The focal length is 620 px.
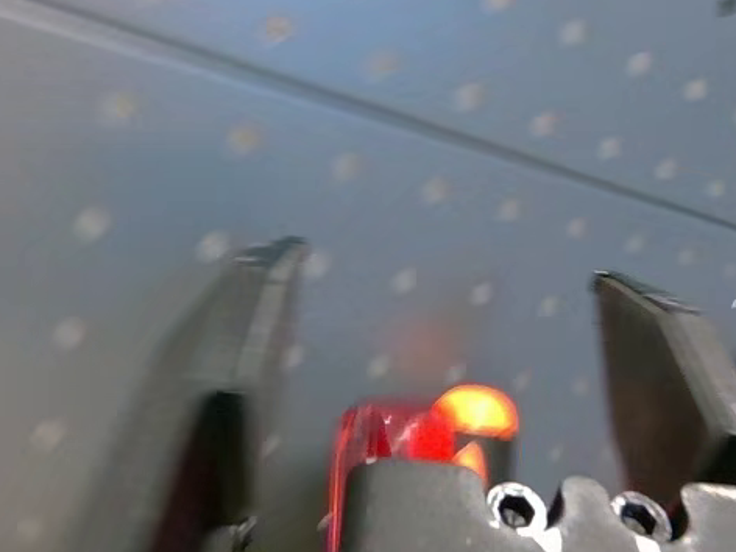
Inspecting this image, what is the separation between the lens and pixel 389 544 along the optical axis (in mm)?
64

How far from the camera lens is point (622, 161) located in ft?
0.579

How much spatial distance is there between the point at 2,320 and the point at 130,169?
0.042 m

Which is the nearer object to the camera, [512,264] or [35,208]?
[35,208]

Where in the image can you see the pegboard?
[573, 56]

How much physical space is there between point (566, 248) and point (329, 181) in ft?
0.248

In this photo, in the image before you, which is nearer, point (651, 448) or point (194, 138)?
point (651, 448)

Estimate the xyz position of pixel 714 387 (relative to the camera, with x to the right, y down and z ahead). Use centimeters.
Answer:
(5.3, 1.7, 9.0)

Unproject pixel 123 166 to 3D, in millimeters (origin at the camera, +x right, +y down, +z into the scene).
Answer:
(-53, -24, 135)

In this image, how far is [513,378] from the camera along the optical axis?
0.185 meters

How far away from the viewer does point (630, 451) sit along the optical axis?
0.356ft

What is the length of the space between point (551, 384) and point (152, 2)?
15.1 centimetres

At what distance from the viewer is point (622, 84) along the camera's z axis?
170 millimetres

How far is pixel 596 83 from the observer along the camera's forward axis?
167 millimetres

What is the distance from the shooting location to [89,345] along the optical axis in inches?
5.68

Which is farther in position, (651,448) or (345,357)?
(345,357)

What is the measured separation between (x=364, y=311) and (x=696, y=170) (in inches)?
4.63

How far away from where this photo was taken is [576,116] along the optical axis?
16.7 cm
